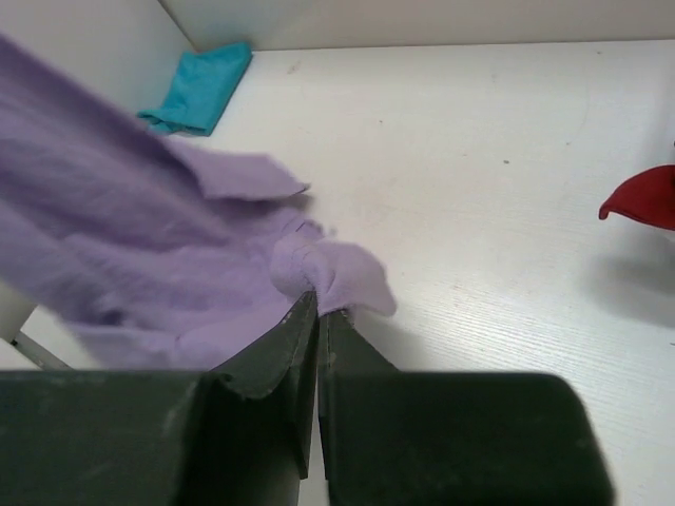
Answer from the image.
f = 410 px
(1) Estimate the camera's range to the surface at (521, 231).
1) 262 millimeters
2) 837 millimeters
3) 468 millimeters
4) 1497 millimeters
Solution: 3) 468 millimeters
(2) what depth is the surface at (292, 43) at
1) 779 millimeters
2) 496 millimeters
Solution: 1) 779 millimeters
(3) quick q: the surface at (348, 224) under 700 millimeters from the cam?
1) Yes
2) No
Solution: 1) Yes
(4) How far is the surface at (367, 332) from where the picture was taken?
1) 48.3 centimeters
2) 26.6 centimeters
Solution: 1) 48.3 centimeters
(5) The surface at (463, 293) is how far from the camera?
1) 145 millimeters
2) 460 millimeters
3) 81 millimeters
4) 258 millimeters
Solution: 2) 460 millimeters
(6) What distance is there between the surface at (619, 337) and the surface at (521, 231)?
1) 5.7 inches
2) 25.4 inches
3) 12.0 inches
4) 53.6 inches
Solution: 1) 5.7 inches
